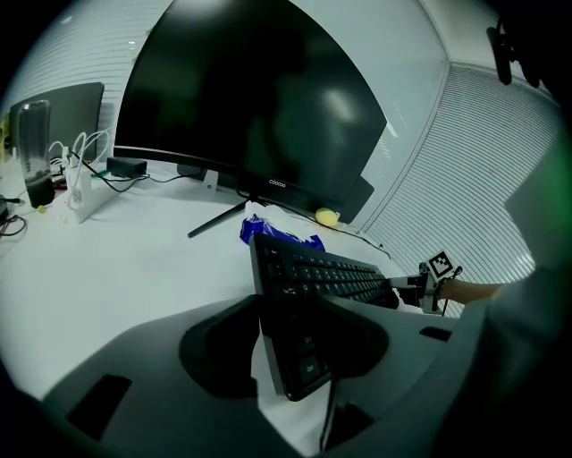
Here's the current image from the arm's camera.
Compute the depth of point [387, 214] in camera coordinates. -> 74.8 cm
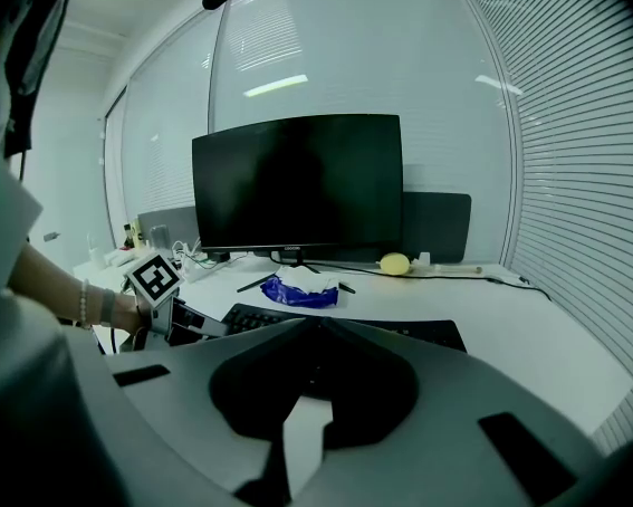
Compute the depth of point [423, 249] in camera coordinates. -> 51.2 cm
